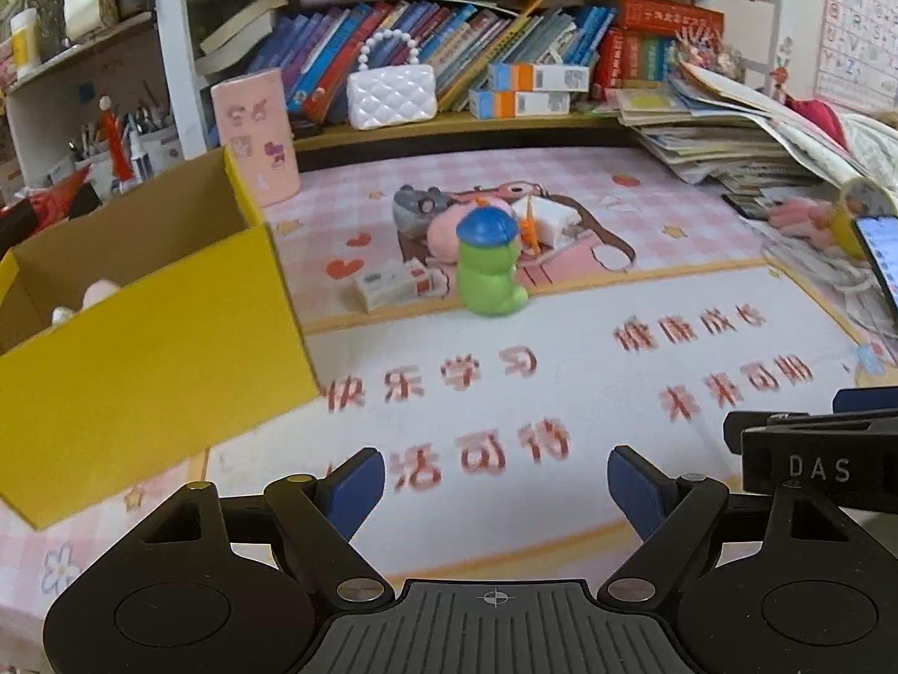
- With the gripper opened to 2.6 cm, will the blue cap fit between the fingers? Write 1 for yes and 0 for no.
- 0
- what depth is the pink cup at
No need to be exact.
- Maybe 43 cm.
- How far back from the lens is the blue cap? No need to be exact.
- 29 cm.
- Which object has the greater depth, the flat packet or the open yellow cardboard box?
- My answer is the flat packet.
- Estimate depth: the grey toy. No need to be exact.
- About 37 cm.
